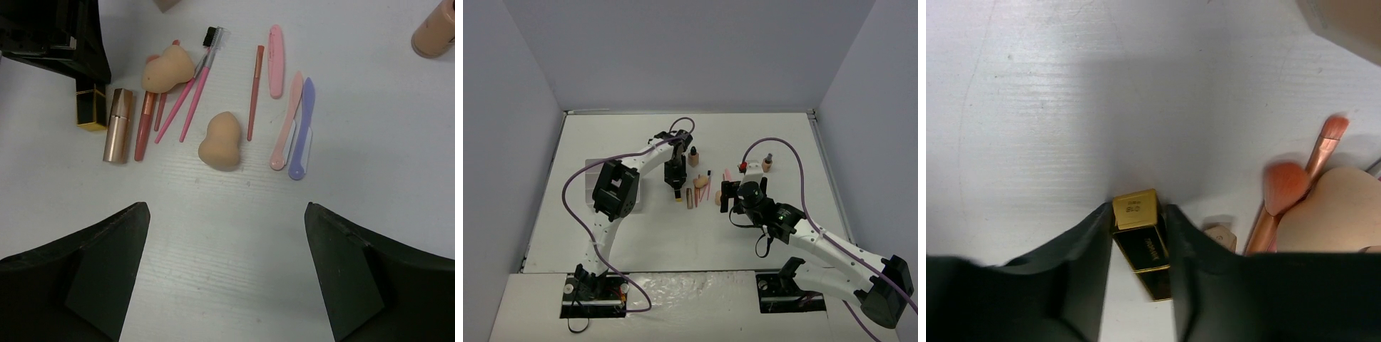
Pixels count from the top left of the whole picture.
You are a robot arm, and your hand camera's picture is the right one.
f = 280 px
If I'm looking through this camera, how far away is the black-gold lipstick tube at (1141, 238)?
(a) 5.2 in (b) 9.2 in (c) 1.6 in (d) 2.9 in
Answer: (a) 5.2 in
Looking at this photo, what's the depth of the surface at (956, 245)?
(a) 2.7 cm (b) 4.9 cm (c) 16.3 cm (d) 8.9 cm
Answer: (c) 16.3 cm
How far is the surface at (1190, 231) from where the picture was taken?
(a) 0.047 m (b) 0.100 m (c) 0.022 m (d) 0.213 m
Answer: (b) 0.100 m
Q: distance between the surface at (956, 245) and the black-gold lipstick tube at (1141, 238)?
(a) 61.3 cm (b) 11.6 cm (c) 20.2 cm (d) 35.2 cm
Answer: (b) 11.6 cm
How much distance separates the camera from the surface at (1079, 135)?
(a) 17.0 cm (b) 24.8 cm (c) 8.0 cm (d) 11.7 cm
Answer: (d) 11.7 cm
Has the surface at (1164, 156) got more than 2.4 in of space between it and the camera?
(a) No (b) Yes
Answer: (b) Yes
